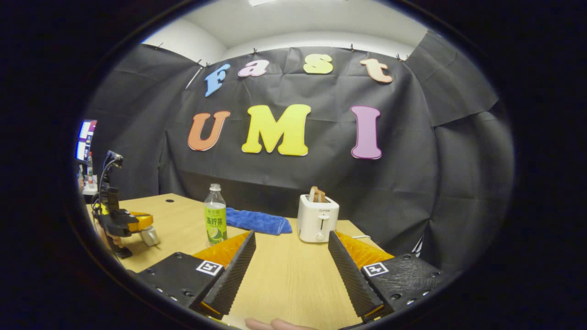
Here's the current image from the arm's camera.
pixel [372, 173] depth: 630 mm
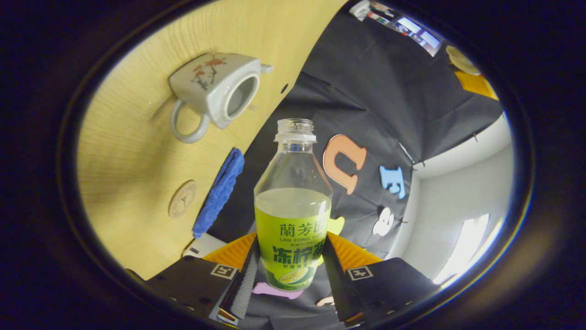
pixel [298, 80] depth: 780 mm
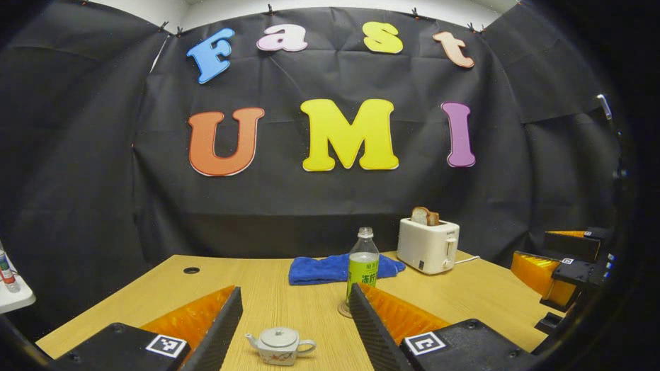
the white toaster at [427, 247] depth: 564 mm
